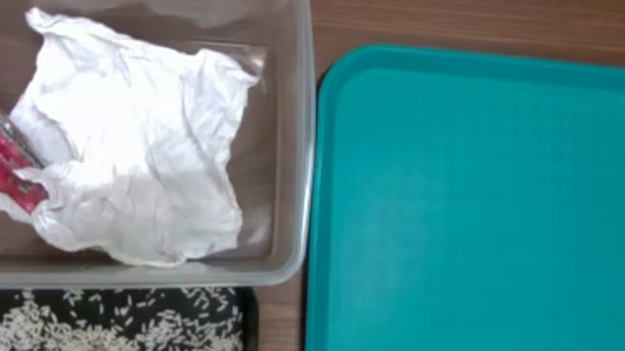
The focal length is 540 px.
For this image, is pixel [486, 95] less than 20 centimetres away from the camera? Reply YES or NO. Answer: NO
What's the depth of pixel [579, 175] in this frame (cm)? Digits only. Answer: 43.2
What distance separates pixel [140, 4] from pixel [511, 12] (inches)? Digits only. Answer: 11.5
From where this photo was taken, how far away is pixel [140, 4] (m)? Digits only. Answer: 0.365
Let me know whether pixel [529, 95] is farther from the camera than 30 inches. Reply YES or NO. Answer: NO
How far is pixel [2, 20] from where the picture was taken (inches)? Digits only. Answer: 15.0
